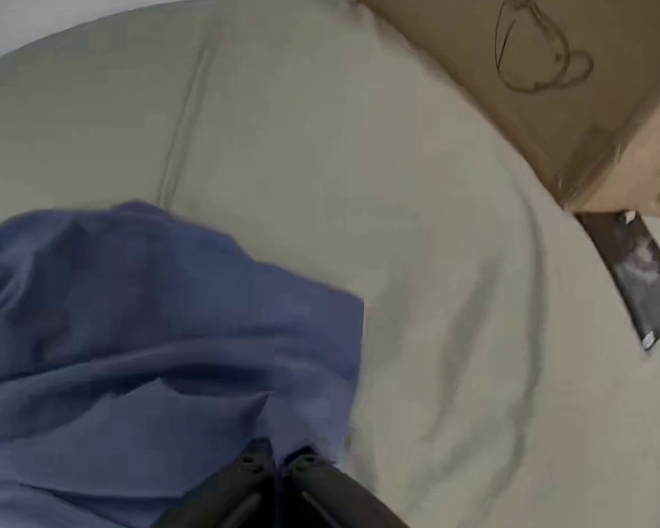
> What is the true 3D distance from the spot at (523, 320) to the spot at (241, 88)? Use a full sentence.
The vector from the spot at (523, 320) to the spot at (241, 88) has a length of 29.5 cm.
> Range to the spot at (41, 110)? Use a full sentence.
From where the picture was taken, the spot at (41, 110) is about 22.0 cm away.
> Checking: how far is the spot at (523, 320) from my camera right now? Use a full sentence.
Seen from the camera, the spot at (523, 320) lies at a depth of 20.3 cm.
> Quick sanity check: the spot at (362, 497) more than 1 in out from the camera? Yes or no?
yes
